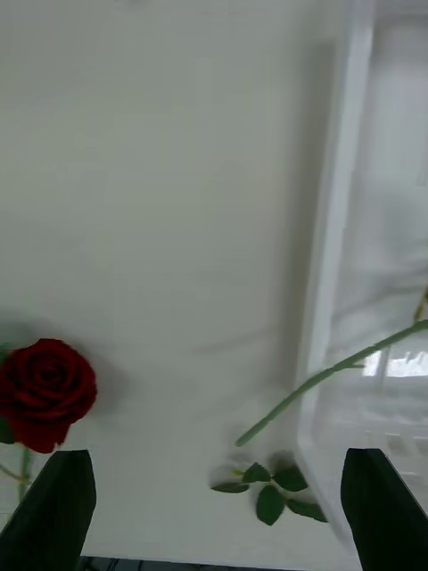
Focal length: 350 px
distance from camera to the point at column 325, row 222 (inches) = 10
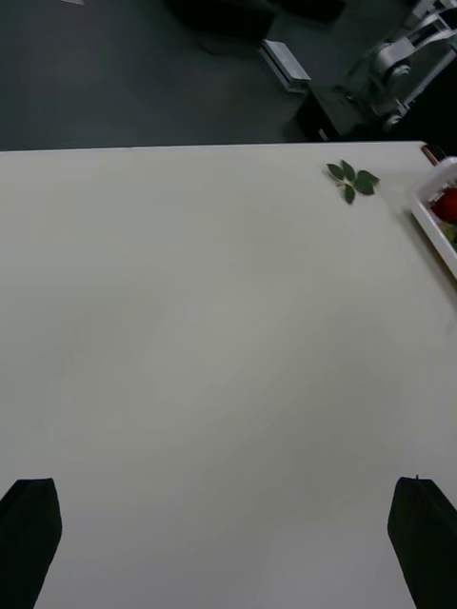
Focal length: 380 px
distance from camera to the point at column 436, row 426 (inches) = 21
